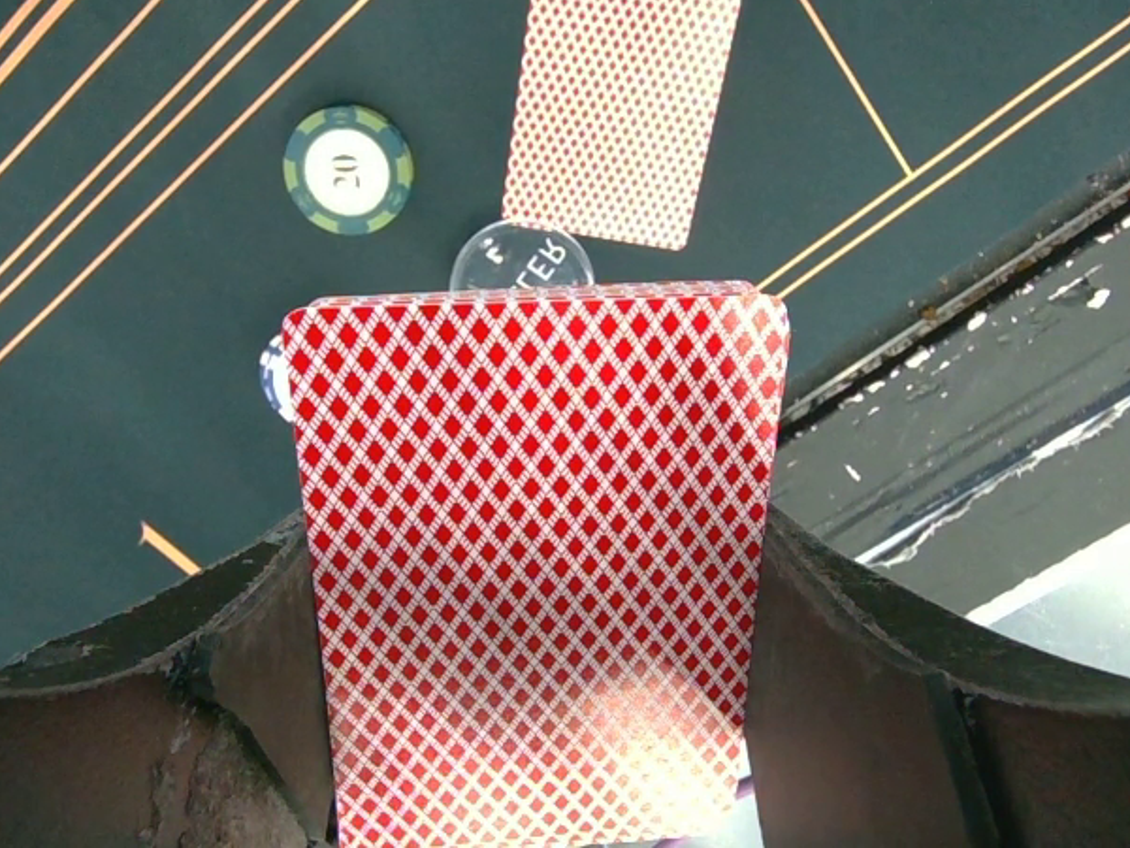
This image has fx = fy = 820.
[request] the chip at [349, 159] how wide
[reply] 4.1 centimetres
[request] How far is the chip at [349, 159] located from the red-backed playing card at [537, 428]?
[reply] 18.4 centimetres
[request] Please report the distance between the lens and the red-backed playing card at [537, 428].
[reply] 10.3 centimetres
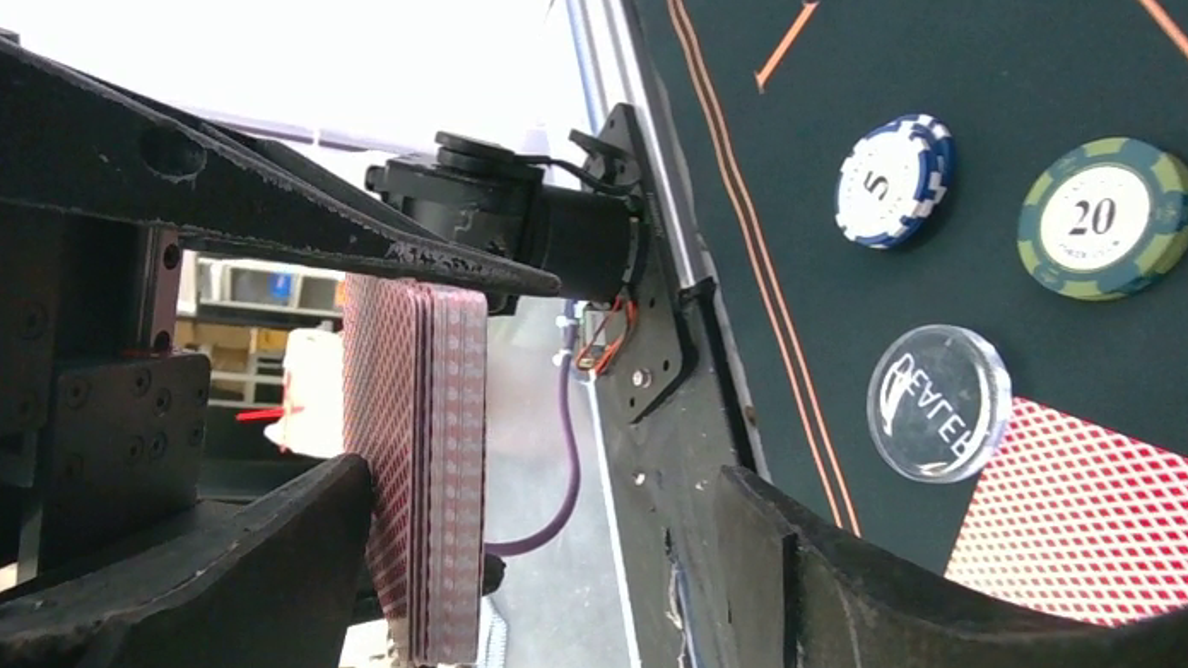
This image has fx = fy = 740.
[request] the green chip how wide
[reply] 4.0 centimetres
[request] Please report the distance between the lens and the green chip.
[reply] 18.2 centimetres
